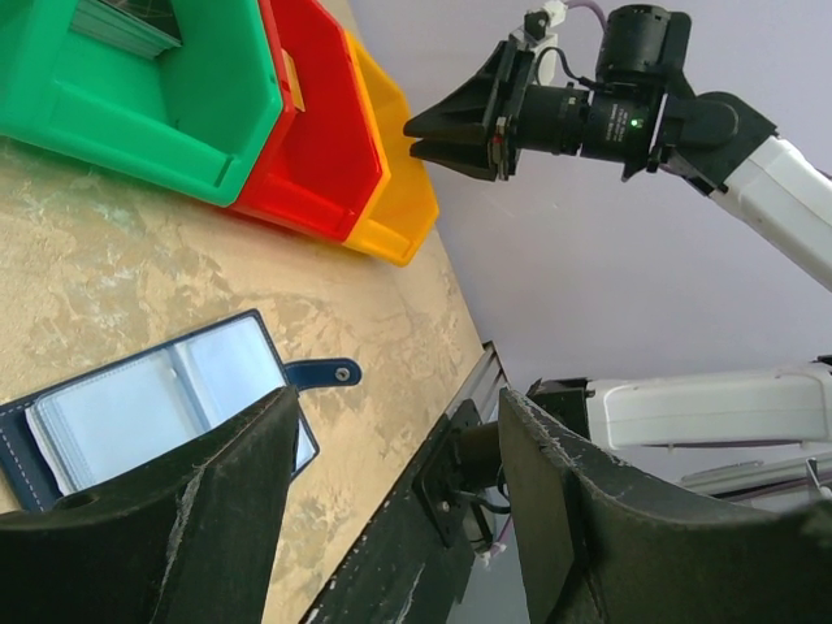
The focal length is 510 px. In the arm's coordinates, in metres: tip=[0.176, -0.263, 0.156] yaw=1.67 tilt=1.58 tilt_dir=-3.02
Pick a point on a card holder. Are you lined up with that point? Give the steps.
Card holder: pixel (76, 434)
Going straight down, the gripper lands at: (88, 504)
Gap right in the image ≈ -0.021 m
Gap up in the image ≈ 0.018 m
Image right, in the arm's axes = (cos(yaw), sin(yaw)) = (cos(1.67), sin(1.67)) = (-0.099, 0.995)
Image up, in the arm's axes = (-sin(yaw), cos(yaw)) = (-0.995, -0.099)
Move = gap right × image right + gap up × image up = -0.021 × (-0.099, 0.995) + 0.018 × (-0.995, -0.099) = (-0.016, -0.023) m
Target = tip + move = (0.176, -0.263) + (-0.016, -0.023) = (0.160, -0.286) m
Distance to move = √((-0.016)² + (-0.023)²) = 0.028 m
Lined up (within 0.02 m)? 0.028 ≥ 0.02, so no
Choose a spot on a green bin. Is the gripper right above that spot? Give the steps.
Green bin: pixel (183, 120)
Going straight down, the gripper lands at: (88, 504)
Gap right in the image ≈ -0.056 m (measured in the arm's xy plane; from this camera angle, the point appears right of the landing spot)
Gap up in the image ≈ 0.211 m
Image right, in the arm's axes = (cos(yaw), sin(yaw)) = (cos(1.67), sin(1.67)) = (-0.099, 0.995)
Image up, in the arm's axes = (-sin(yaw), cos(yaw)) = (-0.995, -0.099)
Move = gap right × image right + gap up × image up = -0.056 × (-0.099, 0.995) + 0.211 × (-0.995, -0.099) = (-0.204, -0.077) m
Target = tip + move = (0.176, -0.263) + (-0.204, -0.077) = (-0.028, -0.340) m
Distance to move = √((-0.204)² + (-0.077)²) = 0.218 m
Lined up (within 0.02 m)? 0.218 ≥ 0.02, so no
